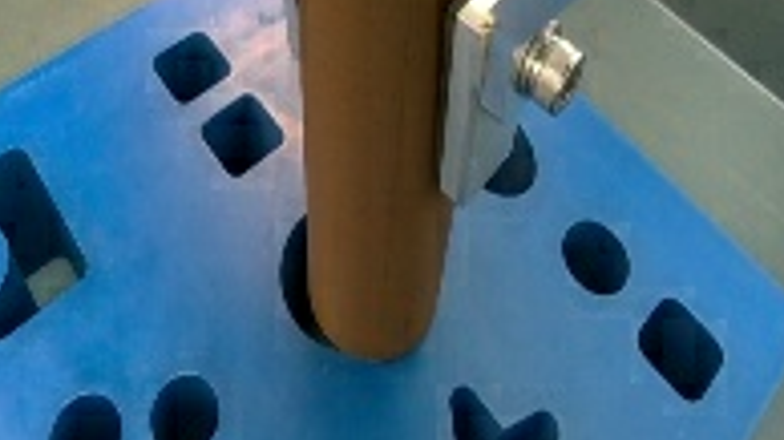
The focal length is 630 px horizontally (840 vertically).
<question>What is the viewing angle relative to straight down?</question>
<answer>About 37 deg.</answer>
